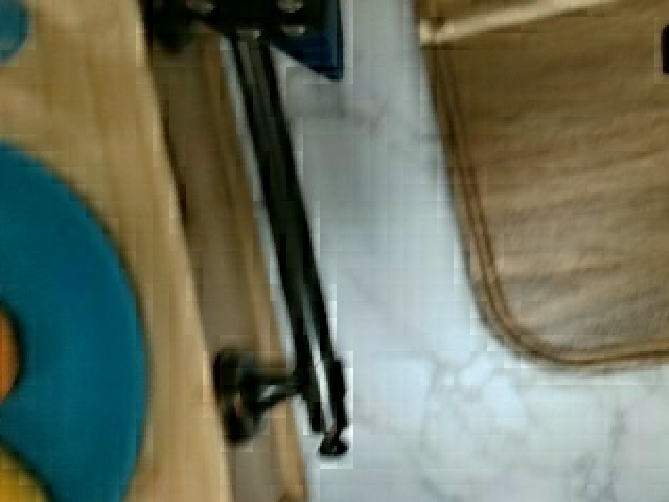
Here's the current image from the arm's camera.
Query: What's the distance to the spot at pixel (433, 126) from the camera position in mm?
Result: About 413 mm.
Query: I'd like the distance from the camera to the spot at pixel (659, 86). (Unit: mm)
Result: Depth: 370 mm.
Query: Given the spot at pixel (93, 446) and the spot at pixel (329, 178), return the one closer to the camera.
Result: The spot at pixel (93, 446).
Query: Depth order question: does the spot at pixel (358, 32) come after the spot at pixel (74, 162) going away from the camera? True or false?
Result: True.
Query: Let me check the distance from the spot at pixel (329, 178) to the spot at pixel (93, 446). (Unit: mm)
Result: Roughly 215 mm in a straight line.
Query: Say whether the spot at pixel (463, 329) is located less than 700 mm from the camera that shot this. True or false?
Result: True.
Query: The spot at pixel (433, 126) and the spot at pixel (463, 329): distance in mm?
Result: The distance is about 131 mm.
